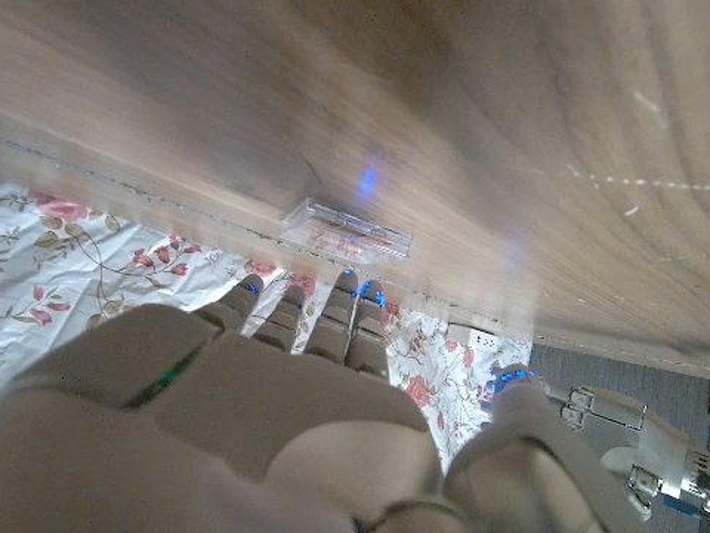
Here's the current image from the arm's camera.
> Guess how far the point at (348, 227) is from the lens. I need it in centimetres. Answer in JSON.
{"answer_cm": 19.9}
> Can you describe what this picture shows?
A grey robotic hand with blue lights on its fingertips reaches toward a small clear plastic object on a wood-grain surface, with a white floral cloth below and part of another robotic hand or arm at the right.
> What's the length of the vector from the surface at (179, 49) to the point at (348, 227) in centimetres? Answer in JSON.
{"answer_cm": 12.1}
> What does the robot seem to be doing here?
It seems to be reaching for the small clear plastic object on the wooden surface.
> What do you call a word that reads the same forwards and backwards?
A palindrome
